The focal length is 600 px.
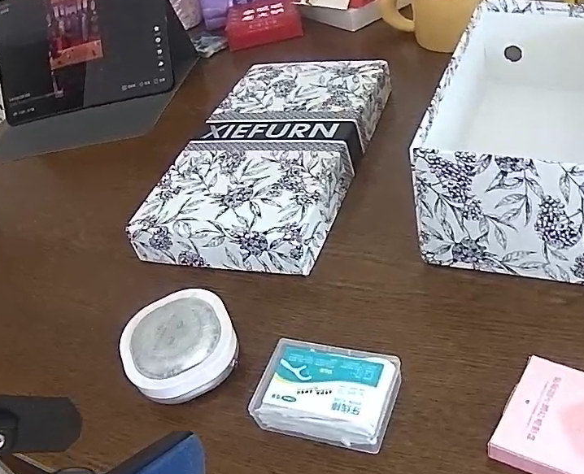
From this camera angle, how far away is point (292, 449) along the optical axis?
344 millimetres

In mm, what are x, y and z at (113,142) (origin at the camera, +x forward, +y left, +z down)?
(687, 211, -111)

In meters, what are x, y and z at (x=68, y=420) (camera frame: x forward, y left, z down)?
(0.181, 0.074, 0.057)

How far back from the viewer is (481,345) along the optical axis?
1.201 feet

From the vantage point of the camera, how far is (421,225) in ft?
1.324

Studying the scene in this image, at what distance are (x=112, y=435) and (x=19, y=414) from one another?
0.781ft

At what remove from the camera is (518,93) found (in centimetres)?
55.8

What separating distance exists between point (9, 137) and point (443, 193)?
0.664 meters

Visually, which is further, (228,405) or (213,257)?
(213,257)

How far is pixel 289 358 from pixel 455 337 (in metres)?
0.107

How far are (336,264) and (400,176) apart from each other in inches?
4.39

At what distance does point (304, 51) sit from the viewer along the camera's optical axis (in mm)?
751

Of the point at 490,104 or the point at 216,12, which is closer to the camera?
the point at 490,104

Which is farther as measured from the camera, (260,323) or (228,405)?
(260,323)

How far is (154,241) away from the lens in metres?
0.483

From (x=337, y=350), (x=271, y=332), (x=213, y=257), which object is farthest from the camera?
(x=213, y=257)

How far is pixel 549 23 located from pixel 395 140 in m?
0.191

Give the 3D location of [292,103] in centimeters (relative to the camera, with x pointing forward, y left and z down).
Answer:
(57.2, 0.2, -12.7)

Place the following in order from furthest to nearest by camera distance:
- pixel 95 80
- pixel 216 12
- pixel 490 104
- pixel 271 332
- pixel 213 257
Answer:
pixel 216 12 → pixel 95 80 → pixel 490 104 → pixel 213 257 → pixel 271 332

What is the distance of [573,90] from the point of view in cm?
54.4

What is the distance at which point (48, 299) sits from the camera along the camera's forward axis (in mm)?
506

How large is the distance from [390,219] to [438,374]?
152 millimetres

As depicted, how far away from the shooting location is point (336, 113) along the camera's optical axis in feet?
1.780
